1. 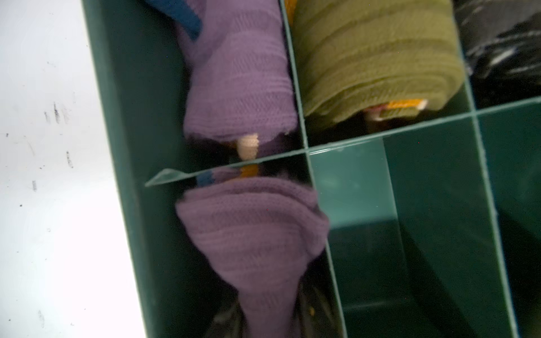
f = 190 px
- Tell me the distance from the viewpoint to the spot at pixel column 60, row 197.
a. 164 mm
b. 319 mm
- a. 164 mm
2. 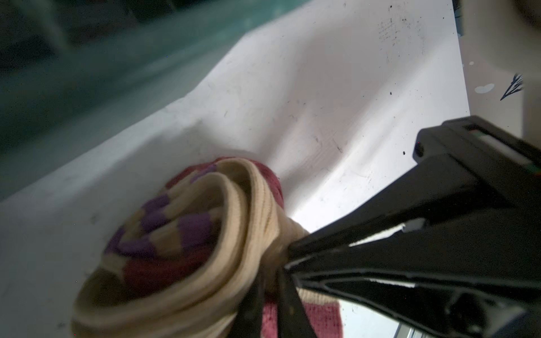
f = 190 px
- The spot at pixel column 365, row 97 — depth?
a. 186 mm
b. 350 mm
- a. 186 mm
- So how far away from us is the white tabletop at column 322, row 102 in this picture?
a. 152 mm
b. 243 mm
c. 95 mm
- a. 152 mm
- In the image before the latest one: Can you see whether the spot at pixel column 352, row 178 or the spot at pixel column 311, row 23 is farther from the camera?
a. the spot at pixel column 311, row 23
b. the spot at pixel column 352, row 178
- b. the spot at pixel column 352, row 178
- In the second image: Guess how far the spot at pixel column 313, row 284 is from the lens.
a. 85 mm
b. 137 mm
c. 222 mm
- a. 85 mm
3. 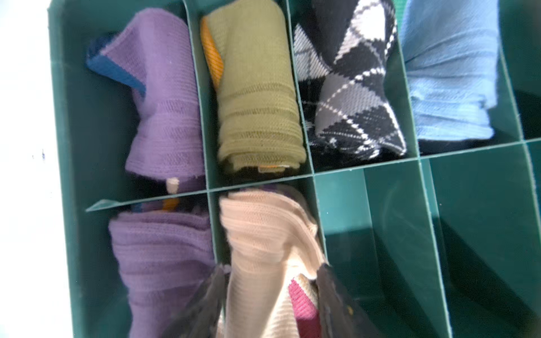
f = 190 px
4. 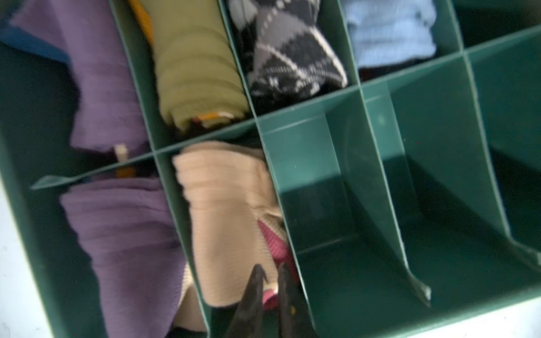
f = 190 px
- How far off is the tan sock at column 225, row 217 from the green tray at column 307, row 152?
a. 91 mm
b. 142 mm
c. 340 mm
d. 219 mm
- a. 91 mm
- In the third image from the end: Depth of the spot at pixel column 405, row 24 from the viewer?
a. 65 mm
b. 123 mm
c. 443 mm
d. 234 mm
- d. 234 mm
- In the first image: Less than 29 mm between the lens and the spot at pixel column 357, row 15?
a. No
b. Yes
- a. No
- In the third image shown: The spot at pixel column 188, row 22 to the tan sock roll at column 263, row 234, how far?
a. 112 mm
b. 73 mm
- a. 112 mm
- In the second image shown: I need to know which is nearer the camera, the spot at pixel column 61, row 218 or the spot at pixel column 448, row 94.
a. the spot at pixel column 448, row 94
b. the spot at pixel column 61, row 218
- b. the spot at pixel column 61, row 218
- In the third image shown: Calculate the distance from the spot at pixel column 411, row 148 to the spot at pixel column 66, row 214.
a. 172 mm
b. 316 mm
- a. 172 mm
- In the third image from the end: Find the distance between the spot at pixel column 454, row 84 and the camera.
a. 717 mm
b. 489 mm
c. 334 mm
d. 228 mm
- c. 334 mm
